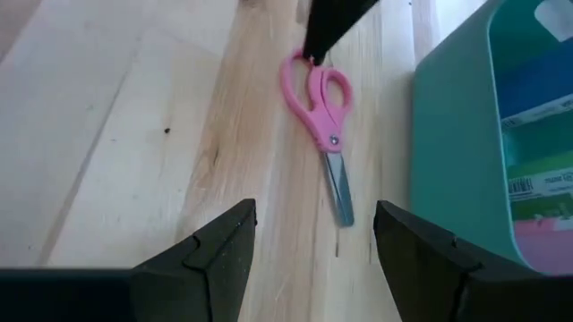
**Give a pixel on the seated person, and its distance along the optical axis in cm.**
I don't see any seated person in this image.

**The wooden tabletop at x=133, y=133 and the spot at pixel x=431, y=128: which of them is farther from the lens?**
The spot at pixel x=431, y=128.

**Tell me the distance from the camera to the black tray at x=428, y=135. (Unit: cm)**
I'd need a view that shows the black tray, and this one doesn't.

**Check whether the camera can see a teal basket.**
Yes.

